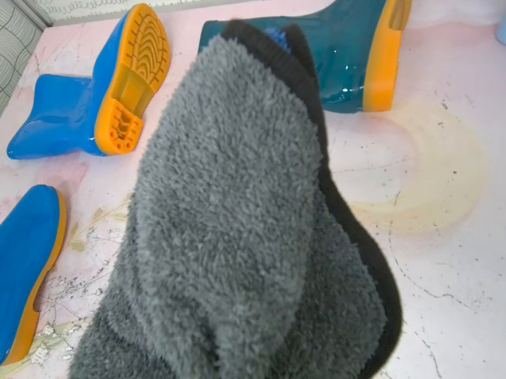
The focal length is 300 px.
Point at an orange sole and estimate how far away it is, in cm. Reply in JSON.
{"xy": [142, 66], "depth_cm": 46.1}
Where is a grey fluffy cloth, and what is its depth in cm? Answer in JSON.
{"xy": [242, 299], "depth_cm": 7.5}
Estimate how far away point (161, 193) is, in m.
0.081
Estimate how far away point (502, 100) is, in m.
0.316
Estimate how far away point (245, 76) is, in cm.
8.2
